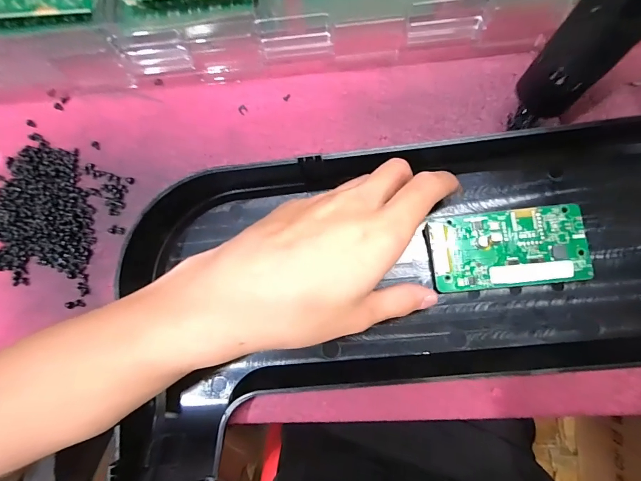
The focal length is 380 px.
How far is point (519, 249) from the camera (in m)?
0.237
